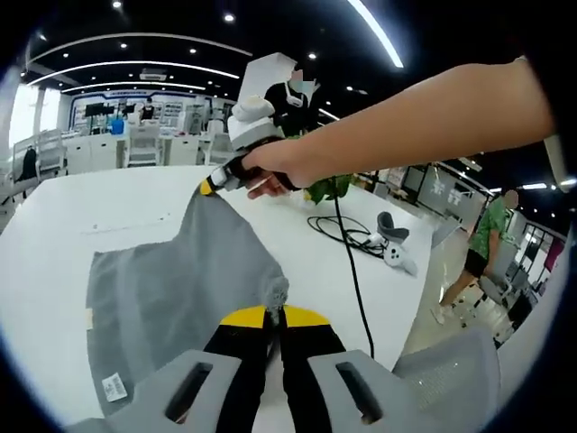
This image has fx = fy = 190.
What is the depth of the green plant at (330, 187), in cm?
70.4
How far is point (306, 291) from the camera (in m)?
0.359
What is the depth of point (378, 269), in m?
0.496
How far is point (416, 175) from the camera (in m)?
5.221
